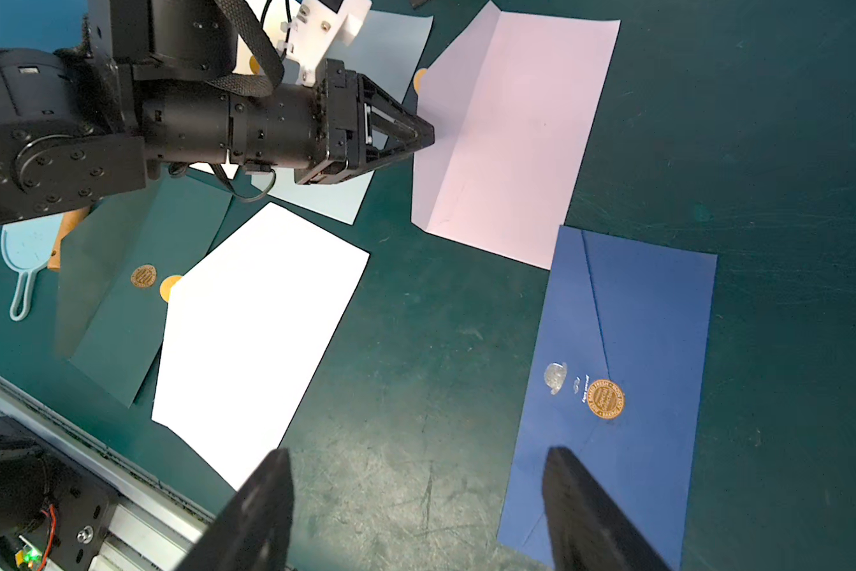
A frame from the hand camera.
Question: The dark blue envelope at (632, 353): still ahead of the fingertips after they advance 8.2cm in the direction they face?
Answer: yes

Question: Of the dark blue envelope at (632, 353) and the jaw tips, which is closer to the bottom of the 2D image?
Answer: the jaw tips

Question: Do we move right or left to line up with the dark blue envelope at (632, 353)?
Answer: right

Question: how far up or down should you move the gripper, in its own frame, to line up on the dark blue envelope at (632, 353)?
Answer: down: 12.5cm

